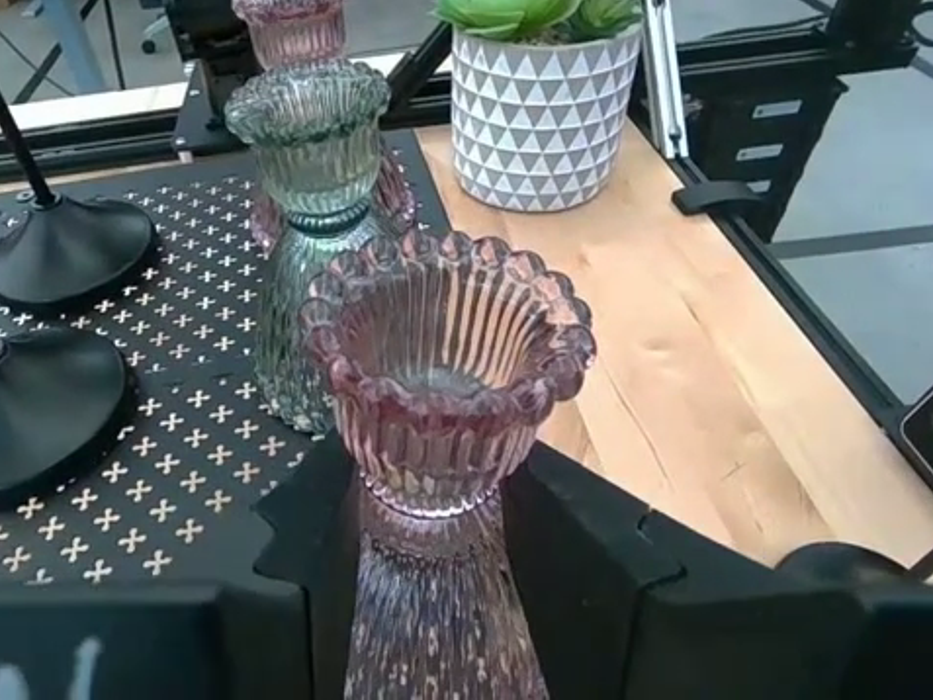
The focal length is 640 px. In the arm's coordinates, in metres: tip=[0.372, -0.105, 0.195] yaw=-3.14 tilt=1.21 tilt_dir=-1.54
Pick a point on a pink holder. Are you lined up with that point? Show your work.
Pink holder: at (443, 368)
Spot straight below the gripper: (435, 465)
Offset right in the image ≈ 0.002 m
Offset up in the image ≈ 0.004 m
Image right, in the arm's axes = (cos(yaw), sin(yaw)) = (cos(-3.14), sin(-3.14)) = (-1.000, -0.002)
Image up, in the arm's axes = (-sin(yaw), cos(yaw)) = (0.002, -1.000)
Move = offset right × image right + offset up × image up = 0.002 × (-1.000, -0.002) + 0.004 × (0.002, -1.000) = (-0.002, -0.004) m
Goal = tip + move = (0.372, -0.105) + (-0.002, -0.004) = (0.370, -0.109) m
Length of the move = √((-0.002)² + (-0.004)²) = 0.004 m
Lined up (within 0.02 m)? 0.004 < 0.02, so yes
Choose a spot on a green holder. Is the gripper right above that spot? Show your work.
Green holder: at (313, 229)
Spot straight below the gripper: (435, 465)
Offset right in the image ≈ -0.027 m
Offset up in the image ≈ 0.074 m
Image right, in the arm's axes = (cos(yaw), sin(yaw)) = (cos(-3.14), sin(-3.14)) = (-1.000, -0.002)
Image up, in the arm's axes = (-sin(yaw), cos(yaw)) = (0.002, -1.000)
Move = offset right × image right + offset up × image up = -0.027 × (-1.000, -0.002) + 0.074 × (0.002, -1.000) = (0.027, -0.074) m
Goal = tip + move = (0.372, -0.105) + (0.027, -0.074) = (0.399, -0.179) m
Length of the move = √(0.027² + (-0.074)²) = 0.079 m
Lined up (within 0.02 m)? 0.079 ≥ 0.02, so no
